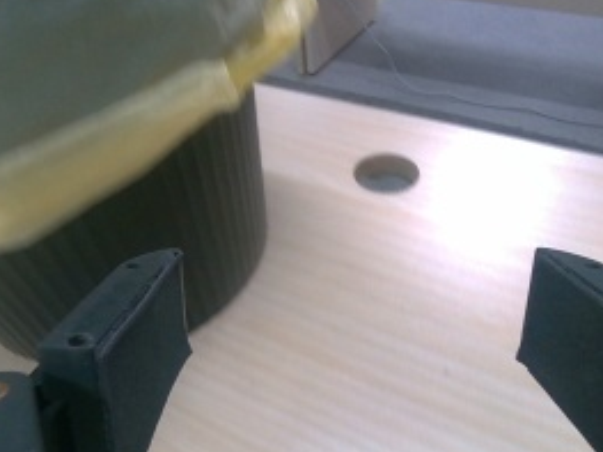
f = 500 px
Input: Can you tell if point (356, 35) is more than 1400 mm away from the camera? Return a boolean.
Output: true
Input: Where along the depth axis is point (576, 53), counting from the camera? Tell me briefly.
Output: The z-distance from the camera to point (576, 53) is 1847 mm.
Input: In the actual world, point (464, 315) is how far from point (273, 186)? Tell me briefly.
Output: A straight line from point (464, 315) to point (273, 186) would be 173 mm long.
Input: Estimate how far from the lens point (273, 186) is. Tell me briefly.
Output: In camera coordinates, point (273, 186) has a depth of 384 mm.
Input: Work out whether point (85, 276) or point (1, 111) is the more distant one. Tell me briefly.
Output: Looking at point (85, 276) and point (1, 111), the one further back is point (85, 276).
